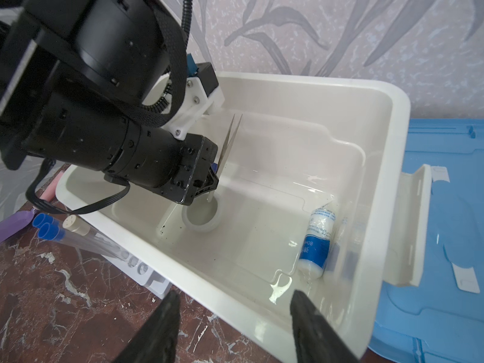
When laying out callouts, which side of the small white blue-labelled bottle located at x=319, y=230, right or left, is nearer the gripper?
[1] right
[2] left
2
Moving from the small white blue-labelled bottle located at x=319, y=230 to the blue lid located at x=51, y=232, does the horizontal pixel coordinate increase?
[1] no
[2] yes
1
